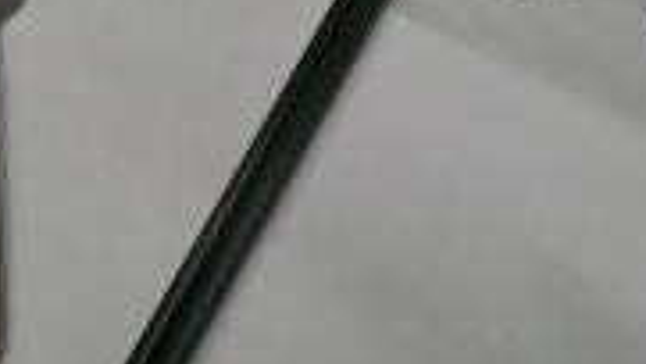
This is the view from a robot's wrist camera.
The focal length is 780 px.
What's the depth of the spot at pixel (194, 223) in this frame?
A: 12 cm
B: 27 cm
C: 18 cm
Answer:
C
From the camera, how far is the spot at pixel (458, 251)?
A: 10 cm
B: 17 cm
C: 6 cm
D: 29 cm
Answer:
B
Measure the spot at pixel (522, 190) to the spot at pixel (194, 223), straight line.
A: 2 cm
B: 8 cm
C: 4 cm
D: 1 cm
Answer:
B
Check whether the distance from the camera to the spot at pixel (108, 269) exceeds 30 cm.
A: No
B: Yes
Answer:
A
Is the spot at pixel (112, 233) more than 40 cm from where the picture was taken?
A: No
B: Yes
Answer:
A
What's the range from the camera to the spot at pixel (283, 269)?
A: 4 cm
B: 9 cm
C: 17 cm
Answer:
C
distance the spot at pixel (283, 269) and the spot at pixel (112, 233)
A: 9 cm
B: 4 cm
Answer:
B
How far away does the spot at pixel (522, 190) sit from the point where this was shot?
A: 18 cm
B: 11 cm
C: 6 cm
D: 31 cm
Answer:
A
